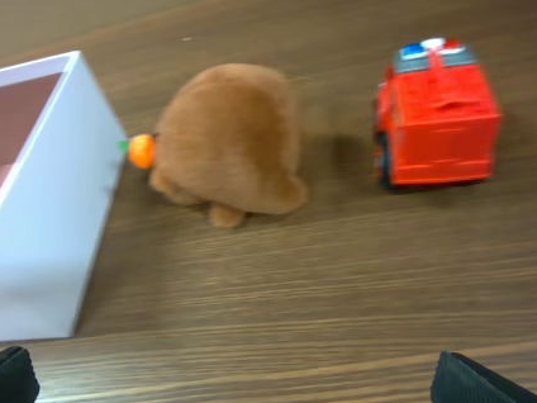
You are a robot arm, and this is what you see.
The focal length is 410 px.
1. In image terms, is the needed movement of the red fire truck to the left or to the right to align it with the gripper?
Left
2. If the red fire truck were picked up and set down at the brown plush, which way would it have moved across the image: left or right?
Left
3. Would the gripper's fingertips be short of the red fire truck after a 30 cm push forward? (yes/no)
No
